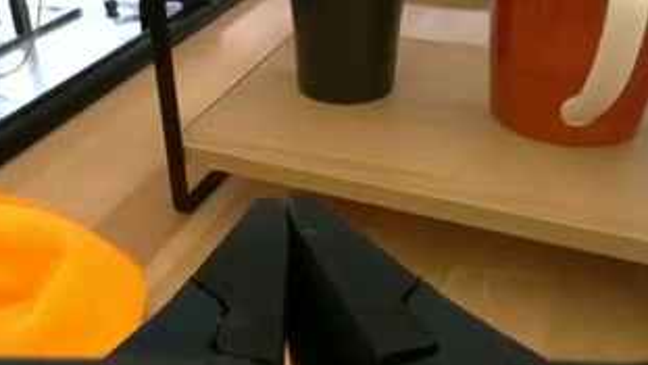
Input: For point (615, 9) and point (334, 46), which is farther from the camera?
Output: point (334, 46)
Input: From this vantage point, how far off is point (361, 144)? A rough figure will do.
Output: 36 centimeters
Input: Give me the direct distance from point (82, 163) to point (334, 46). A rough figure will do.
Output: 18 centimeters
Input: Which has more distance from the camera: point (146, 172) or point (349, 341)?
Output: point (146, 172)
